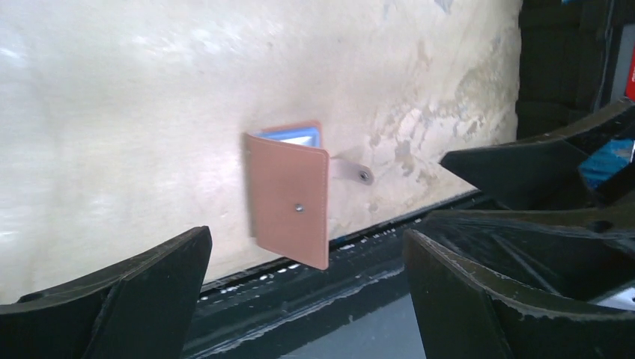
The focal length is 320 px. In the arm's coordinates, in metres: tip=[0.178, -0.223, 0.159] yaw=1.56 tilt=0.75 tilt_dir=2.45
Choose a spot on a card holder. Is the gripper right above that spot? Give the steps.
Card holder: at (290, 175)
Spot straight below the gripper: (221, 166)
Offset right in the picture ≈ 0.045 m
Offset up in the picture ≈ -0.005 m
Picture right, in the arm's axes = (cos(yaw), sin(yaw)) = (cos(1.56), sin(1.56)) = (0.011, 1.000)
Picture up, in the arm's axes = (-sin(yaw), cos(yaw)) = (-1.000, 0.011)
Move = offset right × picture right + offset up × picture up = 0.045 × (0.011, 1.000) + (-0.005) × (-1.000, 0.011) = (0.005, 0.045) m
Goal = tip + move = (0.178, -0.223) + (0.005, 0.045) = (0.183, -0.178) m
Distance to move = √(0.005² + 0.045²) = 0.045 m
Lined up (within 0.02 m)? 0.045 ≥ 0.02, so no
